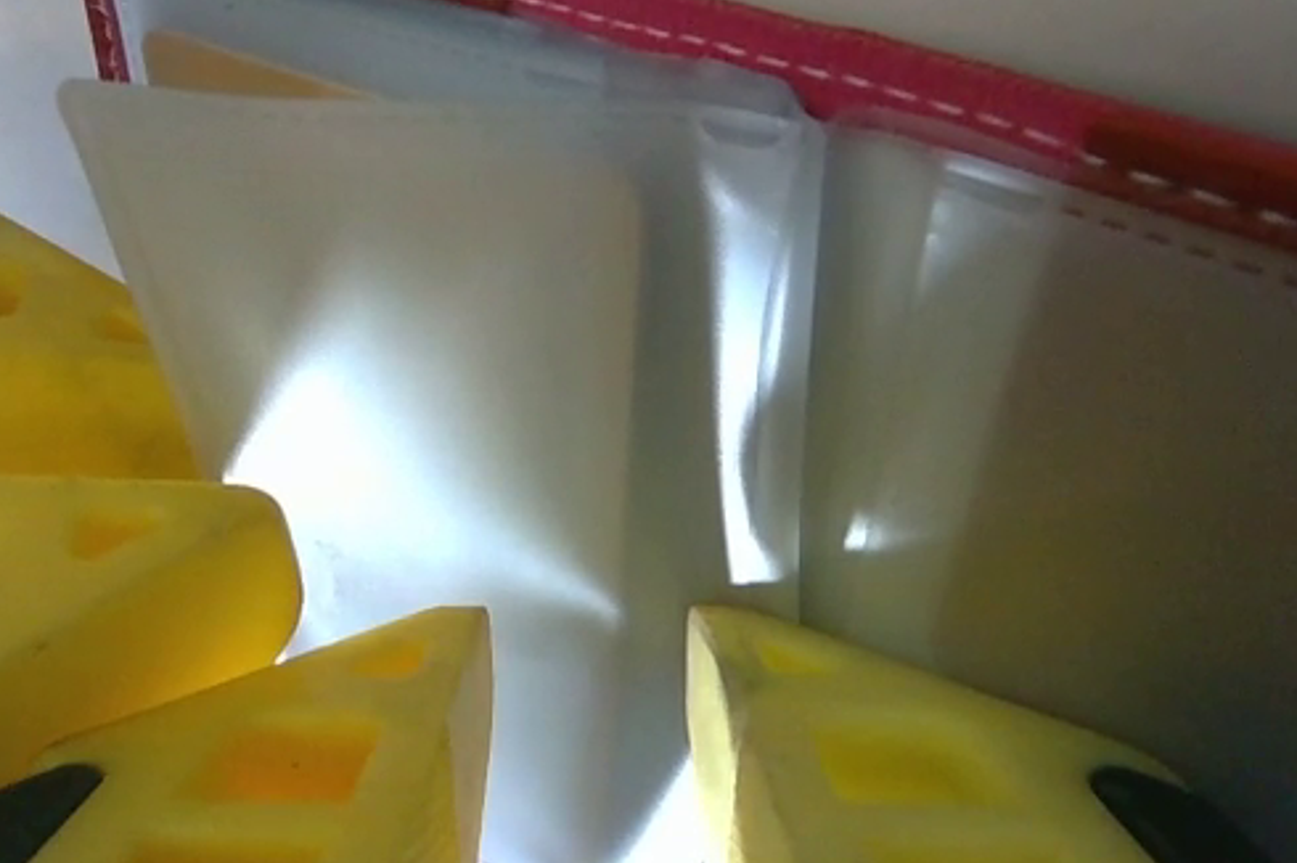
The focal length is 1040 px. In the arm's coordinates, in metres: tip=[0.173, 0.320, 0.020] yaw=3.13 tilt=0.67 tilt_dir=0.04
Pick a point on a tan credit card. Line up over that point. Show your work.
Tan credit card: at (183, 62)
Going straight down, the gripper lands at: (620, 635)
Offset right in the image ≈ -0.051 m
Offset up in the image ≈ 0.045 m
Image right, in the arm's axes = (cos(yaw), sin(yaw)) = (cos(3.13), sin(3.13)) = (-1.000, 0.012)
Image up, in the arm's axes = (-sin(yaw), cos(yaw)) = (-0.012, -1.000)
Move = offset right × image right + offset up × image up = -0.051 × (-1.000, 0.012) + 0.045 × (-0.012, -1.000) = (0.050, -0.046) m
New position = tip + move = (0.173, 0.320) + (0.050, -0.046) = (0.223, 0.274) m
Distance to move = √(0.050² + (-0.046)²) = 0.068 m
Already lined up (within 0.02 m)? 0.068 ≥ 0.02, so no
